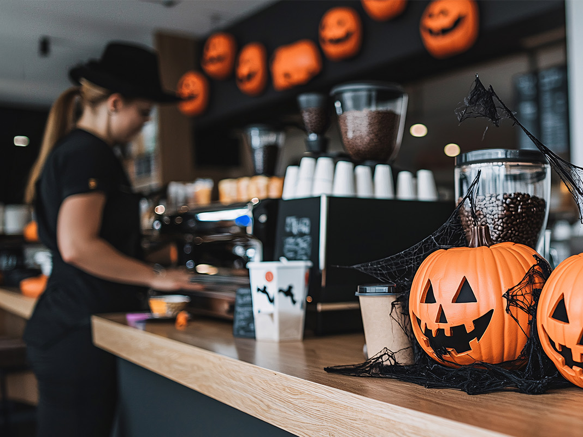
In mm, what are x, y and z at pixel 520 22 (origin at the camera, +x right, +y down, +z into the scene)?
(1062, -907, 2752)

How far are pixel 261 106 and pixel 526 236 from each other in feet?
12.0

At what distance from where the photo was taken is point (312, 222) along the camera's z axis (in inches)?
53.8

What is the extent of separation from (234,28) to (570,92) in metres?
2.83

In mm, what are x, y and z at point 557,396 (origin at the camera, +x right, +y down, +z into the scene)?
(316, 212, 704)

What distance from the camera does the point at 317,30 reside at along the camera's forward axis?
395cm

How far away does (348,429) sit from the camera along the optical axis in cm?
78

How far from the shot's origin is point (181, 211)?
6.88 ft

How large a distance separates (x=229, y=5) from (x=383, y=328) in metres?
3.86

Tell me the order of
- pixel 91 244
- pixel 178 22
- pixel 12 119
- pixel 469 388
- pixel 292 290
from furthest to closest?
pixel 12 119 > pixel 178 22 > pixel 91 244 > pixel 292 290 > pixel 469 388

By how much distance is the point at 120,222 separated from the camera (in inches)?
77.4

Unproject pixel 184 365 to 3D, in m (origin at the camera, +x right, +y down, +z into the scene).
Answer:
(-0.22, 0.30, 1.28)

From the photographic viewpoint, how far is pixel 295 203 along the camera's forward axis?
1.44m

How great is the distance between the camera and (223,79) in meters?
4.89

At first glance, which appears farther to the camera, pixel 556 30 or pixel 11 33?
pixel 556 30

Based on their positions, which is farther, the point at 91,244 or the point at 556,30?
the point at 556,30

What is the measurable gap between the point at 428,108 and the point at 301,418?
3.26 m

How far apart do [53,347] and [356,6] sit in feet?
8.81

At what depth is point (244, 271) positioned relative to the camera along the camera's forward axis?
1831mm

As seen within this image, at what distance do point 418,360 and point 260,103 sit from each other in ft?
12.3

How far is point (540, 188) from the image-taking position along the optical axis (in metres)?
1.03

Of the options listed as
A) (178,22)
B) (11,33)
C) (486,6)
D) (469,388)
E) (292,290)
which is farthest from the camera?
(178,22)

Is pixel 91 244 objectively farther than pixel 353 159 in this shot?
Yes
